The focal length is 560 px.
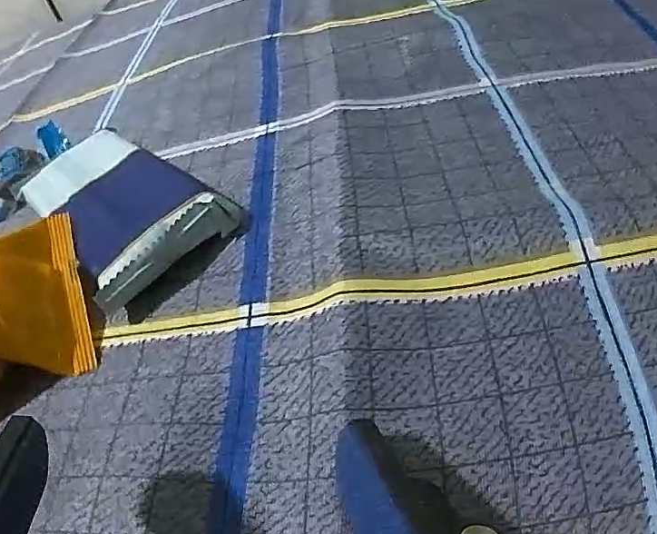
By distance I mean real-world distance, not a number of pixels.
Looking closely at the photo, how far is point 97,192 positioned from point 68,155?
0.052 metres

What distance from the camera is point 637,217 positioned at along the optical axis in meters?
0.160

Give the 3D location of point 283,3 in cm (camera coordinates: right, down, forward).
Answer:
(-2.4, -18.8, 36.9)

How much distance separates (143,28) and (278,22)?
148 mm

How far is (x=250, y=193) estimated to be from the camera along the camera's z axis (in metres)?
0.214

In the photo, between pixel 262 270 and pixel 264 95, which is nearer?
pixel 262 270

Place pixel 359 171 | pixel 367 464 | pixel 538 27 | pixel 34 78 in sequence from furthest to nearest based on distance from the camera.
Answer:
pixel 34 78
pixel 538 27
pixel 359 171
pixel 367 464

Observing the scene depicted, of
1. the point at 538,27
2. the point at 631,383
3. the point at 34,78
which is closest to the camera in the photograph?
the point at 631,383

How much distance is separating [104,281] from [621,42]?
261 mm

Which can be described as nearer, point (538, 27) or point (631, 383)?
point (631, 383)

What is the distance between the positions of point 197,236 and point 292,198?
39 mm

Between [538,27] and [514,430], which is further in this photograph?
[538,27]

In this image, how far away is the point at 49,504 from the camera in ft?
0.435

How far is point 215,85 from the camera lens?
29.4 centimetres

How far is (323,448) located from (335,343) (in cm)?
3.2

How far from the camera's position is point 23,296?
0.164m

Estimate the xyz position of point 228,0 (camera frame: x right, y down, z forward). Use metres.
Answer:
(-0.071, -0.215, 0.410)

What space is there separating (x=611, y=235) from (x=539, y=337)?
0.149ft

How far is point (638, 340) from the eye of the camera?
132 millimetres

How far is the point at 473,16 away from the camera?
28.4cm

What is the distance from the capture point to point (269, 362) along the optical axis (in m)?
0.155

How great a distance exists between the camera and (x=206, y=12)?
0.404 m

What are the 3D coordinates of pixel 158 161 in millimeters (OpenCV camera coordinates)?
(-69, -44, 219)
